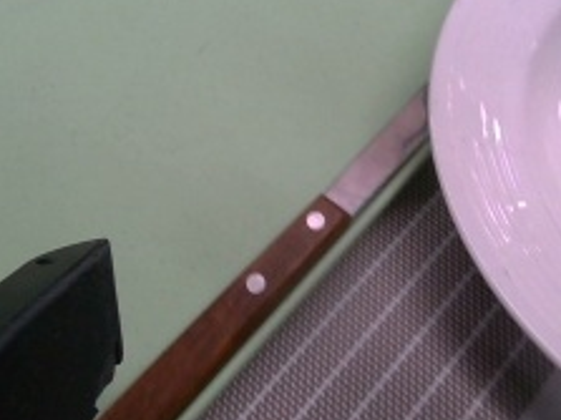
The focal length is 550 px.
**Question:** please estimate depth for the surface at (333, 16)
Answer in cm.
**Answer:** 22.7 cm.

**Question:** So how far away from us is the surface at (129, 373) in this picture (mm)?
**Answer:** 175 mm.

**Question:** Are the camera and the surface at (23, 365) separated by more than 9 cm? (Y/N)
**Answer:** N.

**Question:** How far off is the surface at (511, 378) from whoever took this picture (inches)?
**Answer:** 6.3 in.

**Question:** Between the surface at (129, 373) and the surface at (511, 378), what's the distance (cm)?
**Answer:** 11.9 cm.

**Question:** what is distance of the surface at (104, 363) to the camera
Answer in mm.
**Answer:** 87 mm.

